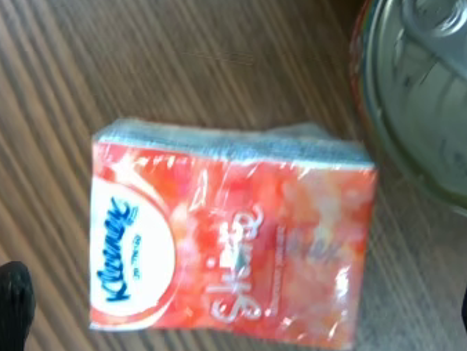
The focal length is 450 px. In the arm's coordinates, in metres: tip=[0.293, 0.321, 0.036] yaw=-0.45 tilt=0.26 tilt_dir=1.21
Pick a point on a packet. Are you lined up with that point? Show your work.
Packet: pixel (230, 210)
Where the gripper would land: (252, 207)
Error right in the picture ≈ -0.005 m
Error up in the picture ≈ 0.009 m
Picture right, in the arm's axes = (cos(yaw), sin(yaw)) = (cos(-0.45), sin(-0.45)) = (0.900, -0.435)
Picture up, in the arm's axes = (-sin(yaw), cos(yaw)) = (0.435, 0.900)
Move = error right × picture right + error up × picture up = -0.005 × (0.900, -0.435) + 0.009 × (0.435, 0.900) = (-0.001, 0.010) m
Goal = tip + move = (0.293, 0.321) + (-0.001, 0.010) = (0.292, 0.331) m
Length of the move = √((-0.001)² + 0.010²) = 0.010 m
Lined up (within 0.02 m)? 0.010 < 0.02, so yes
